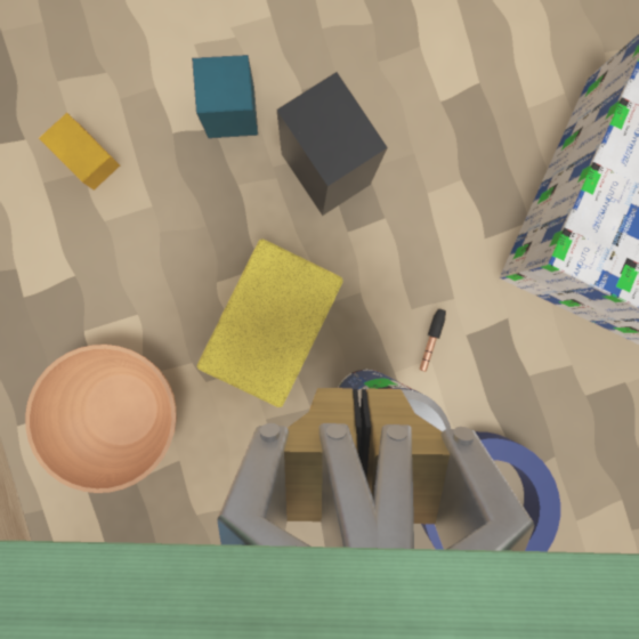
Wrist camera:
Please tell me the depth of the bowl near x=100, y=418 as seen from the camera. Round it.
Answer: 13 inches
What's the distance from my viewpoint to the sponge near x=269, y=323? Round it.
Answer: 12 inches
Does the gap between the lens and the plug near x=433, y=336 exceed 21 inches? (yes/no)
Answer: No
